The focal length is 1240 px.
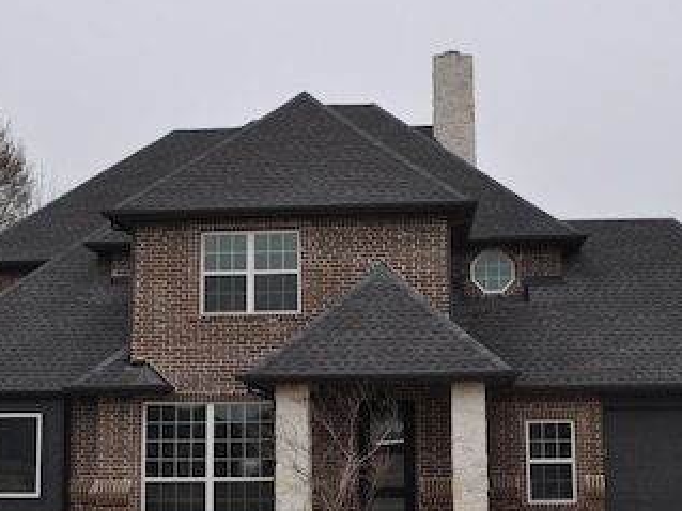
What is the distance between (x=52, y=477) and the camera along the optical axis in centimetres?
2066

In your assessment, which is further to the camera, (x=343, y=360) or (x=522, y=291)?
(x=522, y=291)

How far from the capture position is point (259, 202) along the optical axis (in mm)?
20271

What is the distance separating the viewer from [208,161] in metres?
21.3

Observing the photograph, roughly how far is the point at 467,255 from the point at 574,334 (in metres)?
2.99

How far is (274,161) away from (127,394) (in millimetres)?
4659

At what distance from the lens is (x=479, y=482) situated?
1784cm

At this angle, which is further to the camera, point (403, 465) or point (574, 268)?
point (574, 268)

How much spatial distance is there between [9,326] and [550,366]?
9.84 m

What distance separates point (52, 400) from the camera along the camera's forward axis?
20883 millimetres

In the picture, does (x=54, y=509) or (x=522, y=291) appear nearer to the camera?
(x=54, y=509)

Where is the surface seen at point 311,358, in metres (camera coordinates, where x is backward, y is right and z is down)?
(-18.32, -0.44, 1.52)

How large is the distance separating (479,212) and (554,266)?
72.0 inches

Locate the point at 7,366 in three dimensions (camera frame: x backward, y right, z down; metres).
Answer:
(-21.59, -5.78, 1.93)

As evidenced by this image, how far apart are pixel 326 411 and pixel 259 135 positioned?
5400mm

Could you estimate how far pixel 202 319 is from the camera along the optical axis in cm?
2033

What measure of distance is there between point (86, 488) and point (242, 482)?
110 inches

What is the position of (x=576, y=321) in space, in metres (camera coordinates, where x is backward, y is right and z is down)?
(-22.98, 4.37, 1.23)

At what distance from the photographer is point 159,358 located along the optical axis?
20.3 m

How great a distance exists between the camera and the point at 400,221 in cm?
2043

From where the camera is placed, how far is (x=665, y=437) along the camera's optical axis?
2156cm
